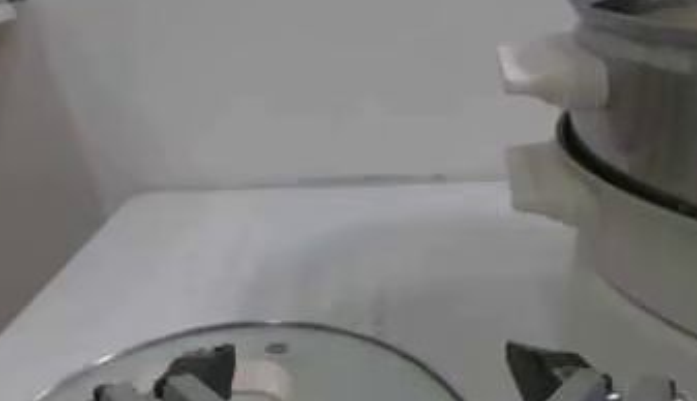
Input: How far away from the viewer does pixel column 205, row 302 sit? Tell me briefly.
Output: Around 52 centimeters.
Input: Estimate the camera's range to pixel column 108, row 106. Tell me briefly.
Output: Depth: 71 centimeters.
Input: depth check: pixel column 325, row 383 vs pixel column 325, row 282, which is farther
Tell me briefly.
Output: Pixel column 325, row 282, it's more distant.
